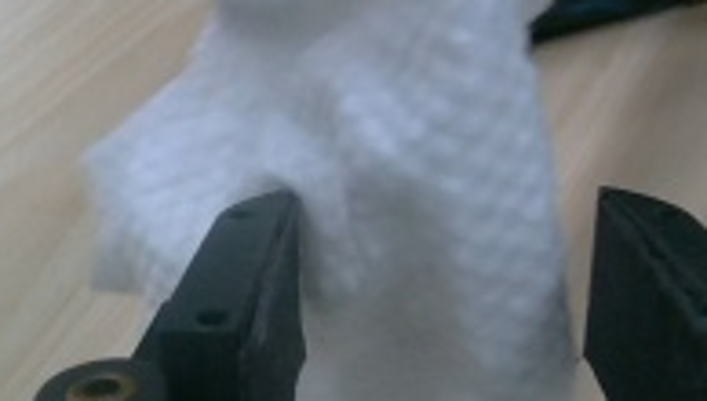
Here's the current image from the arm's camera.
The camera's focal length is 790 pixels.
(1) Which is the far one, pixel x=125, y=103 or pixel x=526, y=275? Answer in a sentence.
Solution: Of pixel x=125, y=103 and pixel x=526, y=275, the more distant from the viewpoint is pixel x=125, y=103.
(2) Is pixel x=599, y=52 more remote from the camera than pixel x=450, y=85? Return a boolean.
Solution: true
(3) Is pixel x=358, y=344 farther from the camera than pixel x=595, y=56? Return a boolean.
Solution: false
